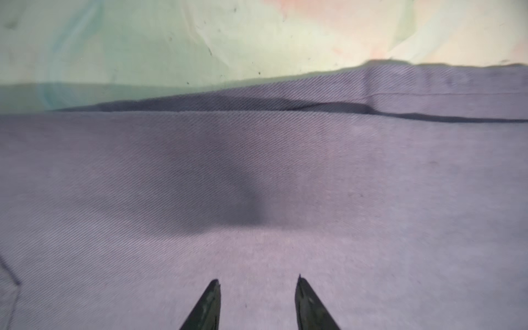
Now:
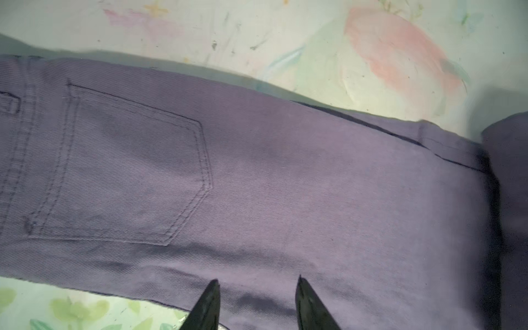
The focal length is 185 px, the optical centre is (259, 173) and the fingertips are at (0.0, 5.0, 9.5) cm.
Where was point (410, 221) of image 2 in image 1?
[373, 250]
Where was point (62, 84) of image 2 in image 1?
out of view
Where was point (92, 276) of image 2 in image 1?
out of view
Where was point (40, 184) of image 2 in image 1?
out of view
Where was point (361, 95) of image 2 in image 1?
[240, 48]
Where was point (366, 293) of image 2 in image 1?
out of view
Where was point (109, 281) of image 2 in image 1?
out of view
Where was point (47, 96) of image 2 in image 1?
out of view
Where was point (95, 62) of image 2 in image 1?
out of view
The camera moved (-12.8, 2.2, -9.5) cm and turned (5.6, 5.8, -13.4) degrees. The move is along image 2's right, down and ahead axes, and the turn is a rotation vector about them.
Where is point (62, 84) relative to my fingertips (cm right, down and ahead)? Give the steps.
In image 1: out of view, so can't triangulate
Depth: about 16.6 cm
Right of the camera: about -17.7 cm
Down from the camera: about -7.6 cm
From the fingertips = (right, down, depth) - fingertips = (-17.7, -7.6, 16.6) - (0.0, 5.0, 9.5) = (-17.7, -12.6, 7.1) cm
Between the fingers? no
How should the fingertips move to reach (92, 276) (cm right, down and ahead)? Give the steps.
In image 1: out of view, so can't triangulate
Depth: about 17.3 cm
Right of the camera: about -15.7 cm
Down from the camera: about 9.0 cm
From the fingertips = (right, down, depth) - fingertips = (-15.7, 9.0, 17.3) - (0.0, 5.0, 9.5) = (-15.7, 4.0, 7.8) cm
Between the fingers? no
